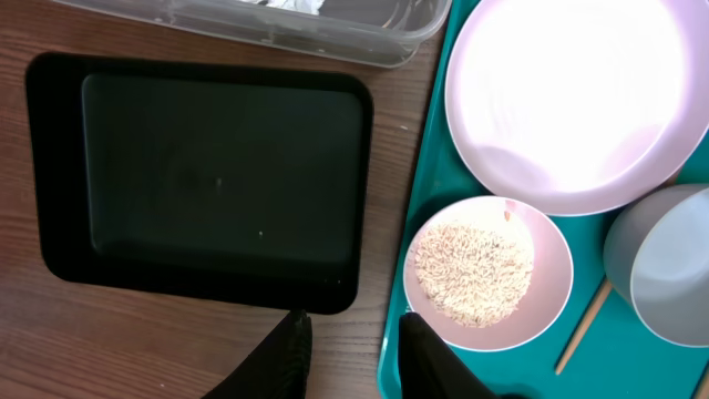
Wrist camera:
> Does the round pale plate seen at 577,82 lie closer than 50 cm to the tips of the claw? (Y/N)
Y.
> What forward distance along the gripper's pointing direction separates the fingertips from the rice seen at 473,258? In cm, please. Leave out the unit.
17.1
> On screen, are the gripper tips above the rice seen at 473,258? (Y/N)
N.
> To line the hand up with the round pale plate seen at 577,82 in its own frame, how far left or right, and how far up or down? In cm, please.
right by 16.8; up by 3.4
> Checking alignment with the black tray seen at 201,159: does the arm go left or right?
left
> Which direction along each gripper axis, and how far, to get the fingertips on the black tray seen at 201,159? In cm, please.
left by 13.5; down by 3.3; forward by 22.6
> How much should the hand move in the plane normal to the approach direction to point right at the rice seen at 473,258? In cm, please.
right by 9.6; down by 9.9
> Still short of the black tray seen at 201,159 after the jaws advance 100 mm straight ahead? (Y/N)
Y.
